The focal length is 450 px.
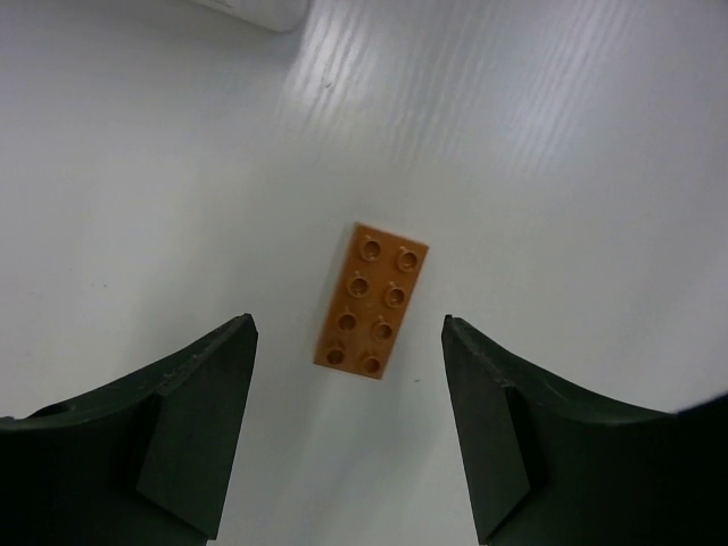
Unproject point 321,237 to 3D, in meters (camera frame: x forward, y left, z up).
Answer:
(0.187, 0.020, 0.015)

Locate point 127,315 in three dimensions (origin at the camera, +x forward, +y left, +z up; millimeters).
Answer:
(185, 100, -18)

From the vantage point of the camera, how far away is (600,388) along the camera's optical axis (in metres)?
0.222

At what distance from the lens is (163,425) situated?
84mm

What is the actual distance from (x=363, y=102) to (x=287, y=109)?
0.030 metres

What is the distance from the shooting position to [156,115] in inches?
6.59

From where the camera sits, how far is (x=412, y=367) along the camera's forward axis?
20.7cm

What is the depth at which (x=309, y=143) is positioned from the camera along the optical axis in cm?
17.7

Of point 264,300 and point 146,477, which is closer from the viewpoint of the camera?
point 146,477

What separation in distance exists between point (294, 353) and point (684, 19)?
21.5 centimetres

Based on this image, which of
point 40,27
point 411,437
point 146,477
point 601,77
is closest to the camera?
point 146,477

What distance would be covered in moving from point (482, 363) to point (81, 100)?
0.553ft

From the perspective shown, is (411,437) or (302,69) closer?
(302,69)

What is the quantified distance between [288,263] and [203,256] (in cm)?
3.5

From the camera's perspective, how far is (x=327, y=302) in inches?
7.63

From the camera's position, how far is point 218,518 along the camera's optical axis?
0.117 m

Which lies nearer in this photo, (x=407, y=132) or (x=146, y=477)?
(x=146, y=477)

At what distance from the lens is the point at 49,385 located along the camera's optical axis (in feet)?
0.619

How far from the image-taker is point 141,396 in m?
0.083

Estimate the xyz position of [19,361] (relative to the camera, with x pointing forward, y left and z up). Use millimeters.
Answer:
(185, 146, -37)

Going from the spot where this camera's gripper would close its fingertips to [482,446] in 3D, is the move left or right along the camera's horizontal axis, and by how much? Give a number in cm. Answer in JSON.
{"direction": "right", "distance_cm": 3.4}

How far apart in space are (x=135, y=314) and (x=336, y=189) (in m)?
0.099

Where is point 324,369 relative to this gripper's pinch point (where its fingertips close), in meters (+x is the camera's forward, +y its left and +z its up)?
(0.053, 0.013, -0.025)

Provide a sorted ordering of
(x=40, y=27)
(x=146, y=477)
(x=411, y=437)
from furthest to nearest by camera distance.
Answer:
(x=411, y=437) > (x=40, y=27) > (x=146, y=477)

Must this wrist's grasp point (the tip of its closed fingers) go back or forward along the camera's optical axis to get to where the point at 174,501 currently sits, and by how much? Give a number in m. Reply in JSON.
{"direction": "back", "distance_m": 0.060}

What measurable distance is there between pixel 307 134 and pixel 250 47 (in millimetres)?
37

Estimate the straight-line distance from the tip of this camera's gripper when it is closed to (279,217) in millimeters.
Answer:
61
